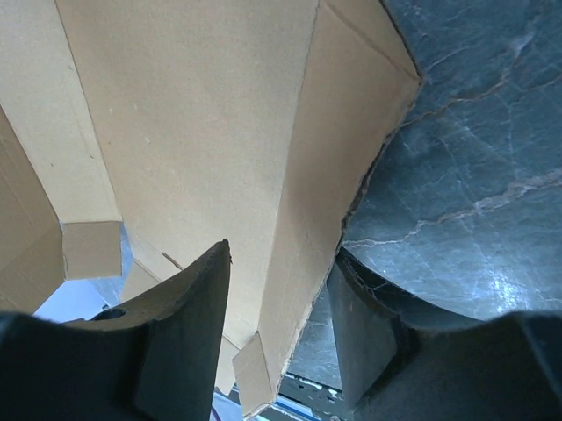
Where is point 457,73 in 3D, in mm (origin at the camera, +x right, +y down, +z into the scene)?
(52, -41, 101)

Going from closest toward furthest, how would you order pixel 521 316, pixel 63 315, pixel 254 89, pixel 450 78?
1. pixel 521 316
2. pixel 450 78
3. pixel 254 89
4. pixel 63 315

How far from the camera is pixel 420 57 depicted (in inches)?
4.13

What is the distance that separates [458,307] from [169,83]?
180mm

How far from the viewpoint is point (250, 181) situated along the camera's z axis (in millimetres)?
187

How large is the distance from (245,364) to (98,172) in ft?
0.698

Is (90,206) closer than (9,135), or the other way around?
(9,135)

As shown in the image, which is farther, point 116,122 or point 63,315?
point 63,315

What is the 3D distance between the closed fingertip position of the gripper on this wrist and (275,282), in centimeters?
7.9

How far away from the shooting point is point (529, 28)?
86 mm

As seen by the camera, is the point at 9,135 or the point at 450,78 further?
the point at 9,135

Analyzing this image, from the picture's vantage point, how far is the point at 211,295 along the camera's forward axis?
0.108 meters

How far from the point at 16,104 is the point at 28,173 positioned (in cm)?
6.0

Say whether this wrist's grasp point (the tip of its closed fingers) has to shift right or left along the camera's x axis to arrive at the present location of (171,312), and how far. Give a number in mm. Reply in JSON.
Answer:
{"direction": "left", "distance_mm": 22}

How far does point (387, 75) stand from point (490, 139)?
3.8 cm

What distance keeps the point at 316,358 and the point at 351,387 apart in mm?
172

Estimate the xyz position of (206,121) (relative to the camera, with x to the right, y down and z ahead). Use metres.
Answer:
(-0.039, -0.048, 0.182)

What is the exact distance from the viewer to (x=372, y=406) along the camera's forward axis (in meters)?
0.082

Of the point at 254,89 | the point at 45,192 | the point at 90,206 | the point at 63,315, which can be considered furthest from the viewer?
the point at 63,315

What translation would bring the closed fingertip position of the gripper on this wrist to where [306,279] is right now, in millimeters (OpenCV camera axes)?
(15, 19, 32)

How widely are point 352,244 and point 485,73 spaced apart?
94 millimetres

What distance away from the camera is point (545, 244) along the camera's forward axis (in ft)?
0.369

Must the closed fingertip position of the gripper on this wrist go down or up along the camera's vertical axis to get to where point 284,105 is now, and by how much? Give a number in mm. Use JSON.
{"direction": "up", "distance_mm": 62}

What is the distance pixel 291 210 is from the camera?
0.577 ft

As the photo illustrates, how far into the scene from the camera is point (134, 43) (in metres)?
0.181

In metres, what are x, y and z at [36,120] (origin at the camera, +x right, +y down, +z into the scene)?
(-0.181, -0.068, 0.251)

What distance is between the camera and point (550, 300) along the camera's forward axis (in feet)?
0.402
